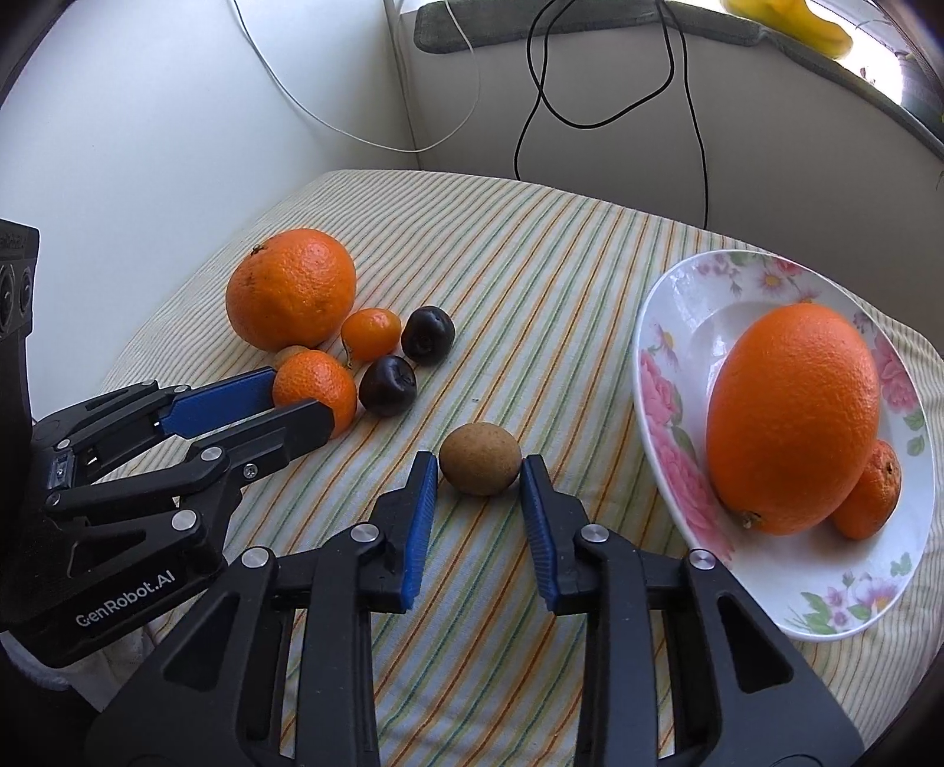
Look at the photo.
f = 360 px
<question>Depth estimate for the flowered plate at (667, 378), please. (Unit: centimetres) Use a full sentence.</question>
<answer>Measured from the camera, the flowered plate at (667, 378) is 11.4 centimetres away.</answer>
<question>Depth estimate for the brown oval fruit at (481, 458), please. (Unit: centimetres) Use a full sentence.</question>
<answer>Measured from the camera, the brown oval fruit at (481, 458) is 11.2 centimetres away.</answer>
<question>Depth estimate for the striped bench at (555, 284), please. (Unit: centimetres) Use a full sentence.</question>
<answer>Measured from the camera, the striped bench at (555, 284) is 18.3 centimetres away.</answer>
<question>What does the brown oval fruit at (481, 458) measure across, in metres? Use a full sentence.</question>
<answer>In reality, the brown oval fruit at (481, 458) is 0.027 metres wide.</answer>
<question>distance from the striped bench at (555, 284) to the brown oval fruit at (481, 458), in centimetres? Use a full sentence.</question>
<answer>A straight line from the striped bench at (555, 284) to the brown oval fruit at (481, 458) would be 11.0 centimetres long.</answer>
